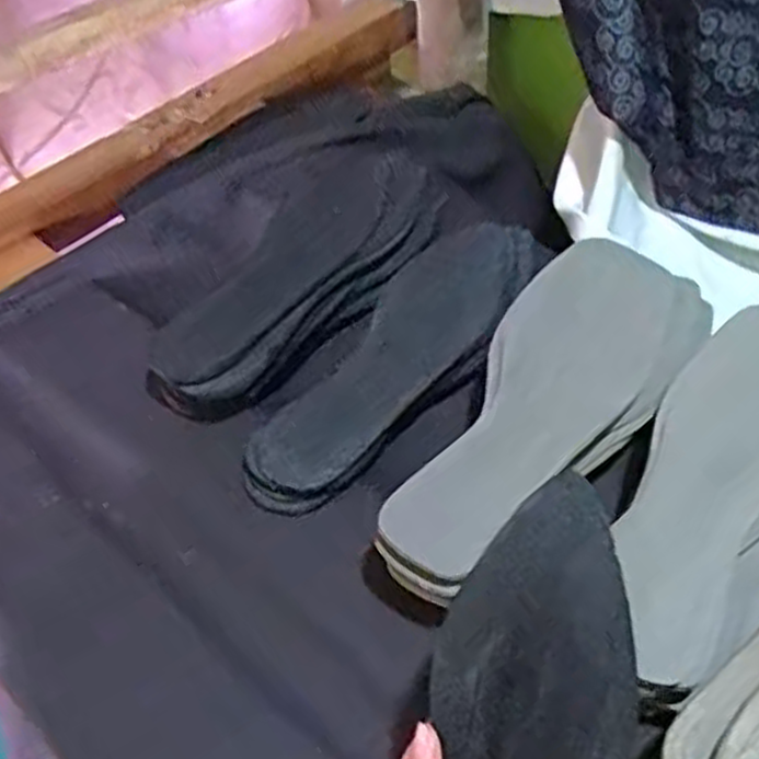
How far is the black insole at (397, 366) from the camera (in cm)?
56.8
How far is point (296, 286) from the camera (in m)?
0.575
